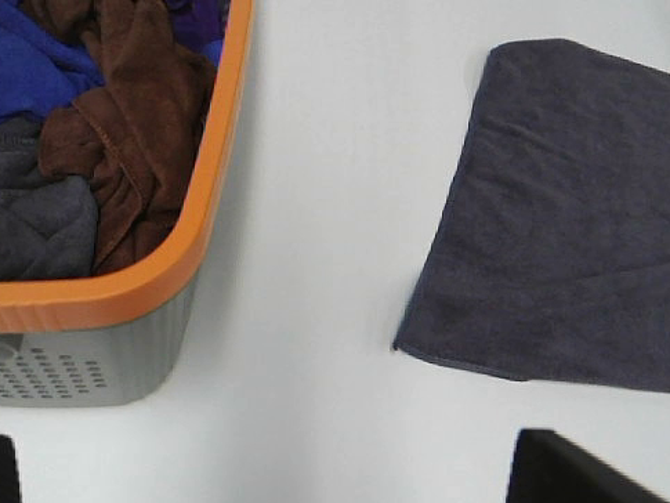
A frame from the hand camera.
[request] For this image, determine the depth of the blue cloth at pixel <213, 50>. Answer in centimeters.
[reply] 47.0 centimeters
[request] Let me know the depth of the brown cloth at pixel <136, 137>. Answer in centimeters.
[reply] 39.8 centimeters
